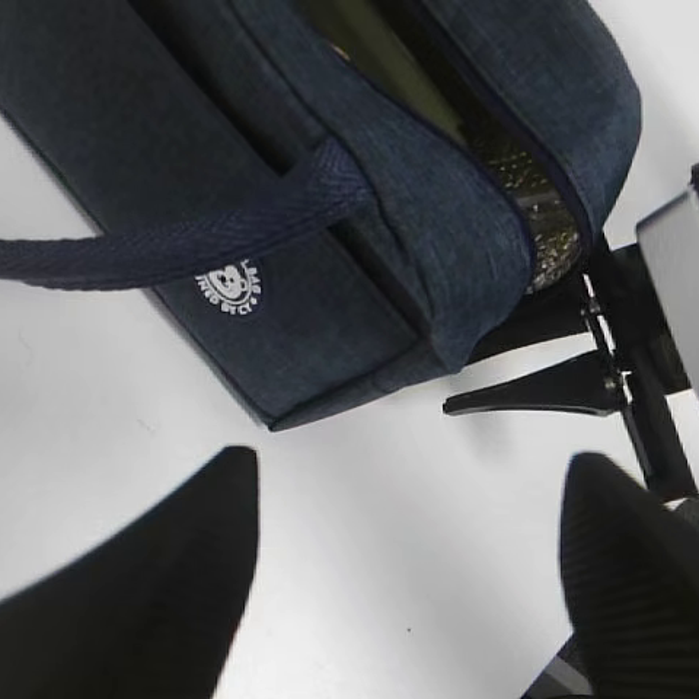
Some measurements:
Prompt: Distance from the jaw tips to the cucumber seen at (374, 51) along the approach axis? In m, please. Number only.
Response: 0.226

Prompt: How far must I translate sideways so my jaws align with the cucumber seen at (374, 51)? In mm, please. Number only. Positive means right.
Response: -16

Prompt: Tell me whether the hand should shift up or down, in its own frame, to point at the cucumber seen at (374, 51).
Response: up

